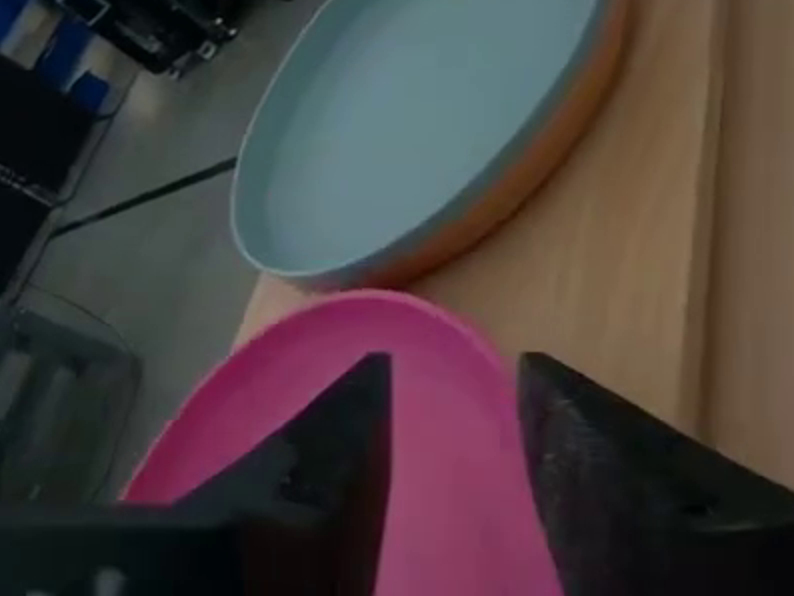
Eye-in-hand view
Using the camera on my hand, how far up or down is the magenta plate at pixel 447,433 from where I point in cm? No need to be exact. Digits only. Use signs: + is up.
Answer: -4
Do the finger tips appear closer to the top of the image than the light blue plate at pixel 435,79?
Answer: no
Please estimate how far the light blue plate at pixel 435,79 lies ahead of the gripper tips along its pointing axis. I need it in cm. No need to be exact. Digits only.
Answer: 18
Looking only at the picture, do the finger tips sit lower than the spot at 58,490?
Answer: no
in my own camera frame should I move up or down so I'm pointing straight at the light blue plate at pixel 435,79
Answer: up
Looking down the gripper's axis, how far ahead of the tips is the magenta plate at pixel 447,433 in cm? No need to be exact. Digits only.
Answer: 5
